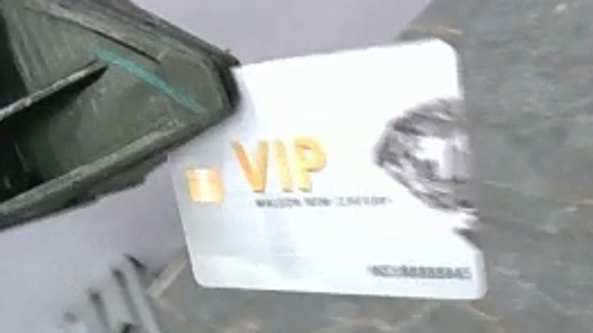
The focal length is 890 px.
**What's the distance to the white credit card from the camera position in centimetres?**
It's 19.7 centimetres away.

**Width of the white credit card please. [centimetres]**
5.4 centimetres wide.

